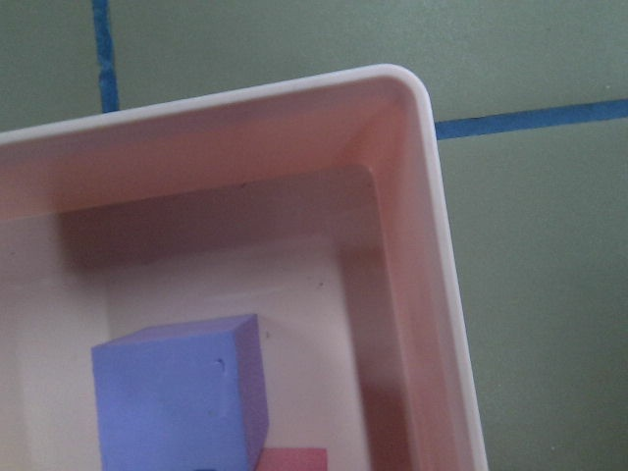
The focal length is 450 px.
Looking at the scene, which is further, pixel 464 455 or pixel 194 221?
pixel 194 221

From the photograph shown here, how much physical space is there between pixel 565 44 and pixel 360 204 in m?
0.145

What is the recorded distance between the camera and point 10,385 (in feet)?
0.835

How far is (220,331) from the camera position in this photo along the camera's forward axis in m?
0.192

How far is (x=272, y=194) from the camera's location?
0.830ft

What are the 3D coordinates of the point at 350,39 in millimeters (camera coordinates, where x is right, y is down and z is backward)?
(20, -111, -258)

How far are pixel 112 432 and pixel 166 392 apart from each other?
0.028m

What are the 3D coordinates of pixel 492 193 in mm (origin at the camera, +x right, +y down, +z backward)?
(97, -22, -249)

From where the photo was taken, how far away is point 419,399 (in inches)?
9.10

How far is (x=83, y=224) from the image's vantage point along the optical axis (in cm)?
25.8

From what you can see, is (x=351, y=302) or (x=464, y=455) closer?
(x=464, y=455)

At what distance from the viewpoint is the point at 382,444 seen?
242mm

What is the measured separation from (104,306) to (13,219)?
7.4 cm

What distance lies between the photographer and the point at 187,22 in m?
0.264

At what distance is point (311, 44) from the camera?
259mm

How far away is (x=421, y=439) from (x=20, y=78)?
0.305m

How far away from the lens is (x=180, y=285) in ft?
0.830

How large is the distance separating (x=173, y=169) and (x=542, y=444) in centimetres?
23.7

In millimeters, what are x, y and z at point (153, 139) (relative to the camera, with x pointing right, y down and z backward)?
(-61, -36, -172)
